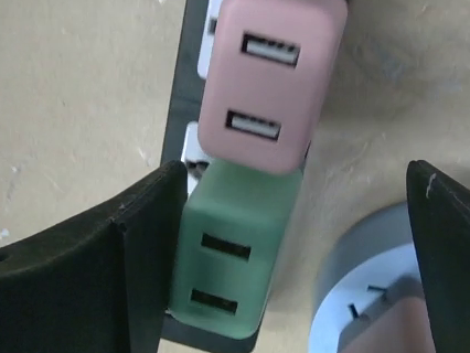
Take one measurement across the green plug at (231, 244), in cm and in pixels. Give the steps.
True size ≈ 2.5 cm
Edges: (180, 229), (276, 258)
Apparent size = √((276 - 180)² + (258 - 229)²) = 100 px
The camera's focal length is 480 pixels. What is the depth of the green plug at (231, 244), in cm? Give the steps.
Depth = focal length · true size / apparent size = 480 · 2.5 / 100 = 12.0 cm
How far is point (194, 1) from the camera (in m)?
0.148
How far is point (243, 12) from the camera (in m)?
0.101
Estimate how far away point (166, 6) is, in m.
0.180
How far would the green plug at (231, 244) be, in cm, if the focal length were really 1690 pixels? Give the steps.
Depth = focal length · true size / apparent size = 1690 · 2.5 / 100 = 42.2 cm
